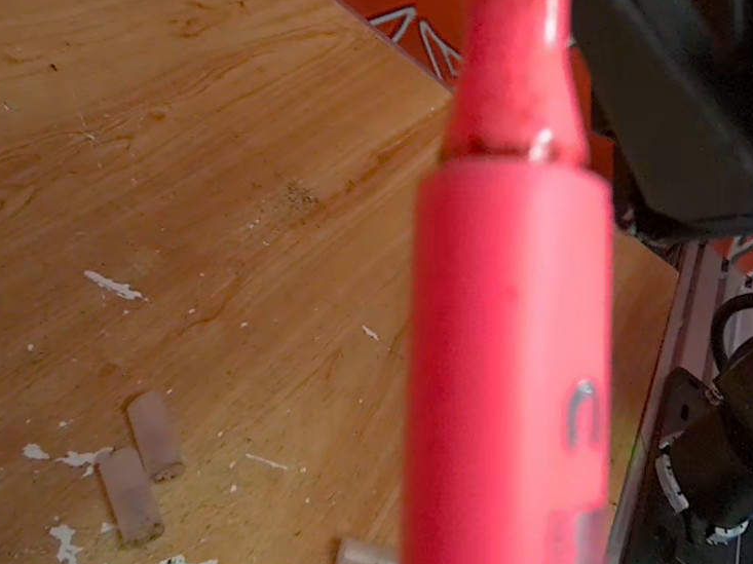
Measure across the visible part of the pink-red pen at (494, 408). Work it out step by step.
True span ≈ 1.5 cm
Edges: (406, 407), (610, 410)
Span in the image = √((610 − 406)² + (410 − 407)²) = 204 px
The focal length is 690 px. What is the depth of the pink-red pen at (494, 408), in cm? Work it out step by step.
Distance from the camera = focal length × true span / span in the image = 690 × 1.5 / 204 = 5.1 cm
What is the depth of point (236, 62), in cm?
51.5
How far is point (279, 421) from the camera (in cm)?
34.9
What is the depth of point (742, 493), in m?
0.409
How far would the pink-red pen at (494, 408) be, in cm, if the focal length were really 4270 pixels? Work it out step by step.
Distance from the camera = focal length × true span / span in the image = 4270 × 1.5 / 204 = 31.4 cm
